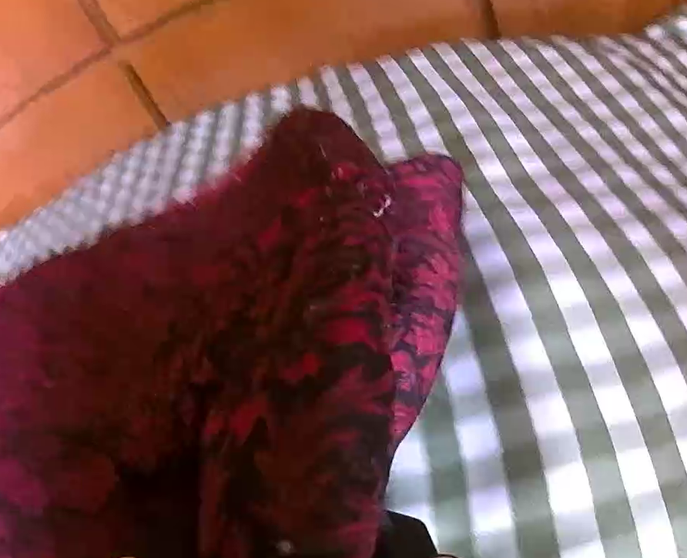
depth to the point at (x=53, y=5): 41.2 cm
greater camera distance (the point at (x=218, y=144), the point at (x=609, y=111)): the point at (x=218, y=144)
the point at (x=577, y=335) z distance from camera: 19.6 cm
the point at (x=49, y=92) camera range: 47.9 cm
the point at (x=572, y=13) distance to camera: 45.4 cm
